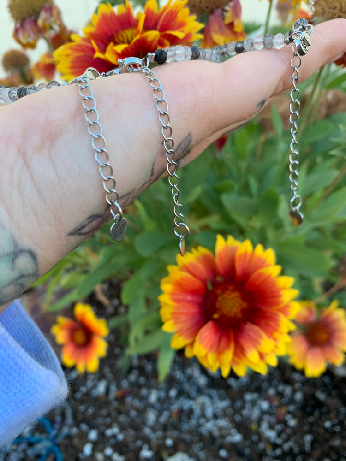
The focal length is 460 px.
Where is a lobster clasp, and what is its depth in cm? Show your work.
Pixel: (301, 36)
Endpoints: (300, 55), (302, 18)
Span in pixels = √((302 − 300)² + (55 − 18)²) = 37 px
Physical span ≈ 1.1 cm
Distance = focal length × physical span ÷ span in pixels = 460 × 1.1 ÷ 37 = 13.7 cm
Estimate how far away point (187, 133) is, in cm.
13.9
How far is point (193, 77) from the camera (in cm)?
13.3
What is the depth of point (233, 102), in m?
0.14
